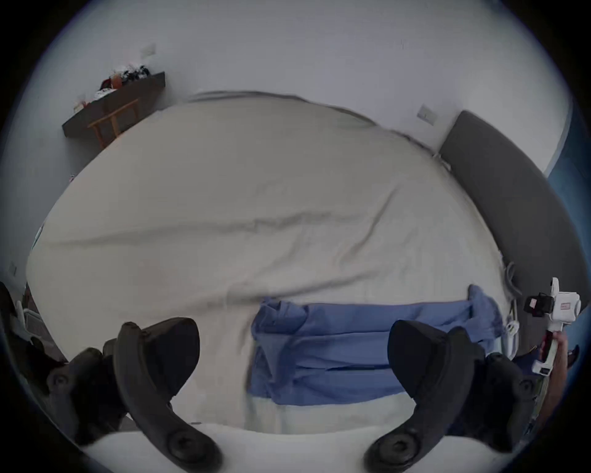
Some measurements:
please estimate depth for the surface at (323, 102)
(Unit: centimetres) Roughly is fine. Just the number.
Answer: 95
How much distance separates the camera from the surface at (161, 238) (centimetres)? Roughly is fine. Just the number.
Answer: 27
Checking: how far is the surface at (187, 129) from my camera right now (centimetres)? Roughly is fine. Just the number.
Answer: 54
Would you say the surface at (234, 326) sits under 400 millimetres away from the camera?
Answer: yes
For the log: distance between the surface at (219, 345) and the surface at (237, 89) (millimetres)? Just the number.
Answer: 1388
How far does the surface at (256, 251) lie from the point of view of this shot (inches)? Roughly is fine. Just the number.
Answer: 11
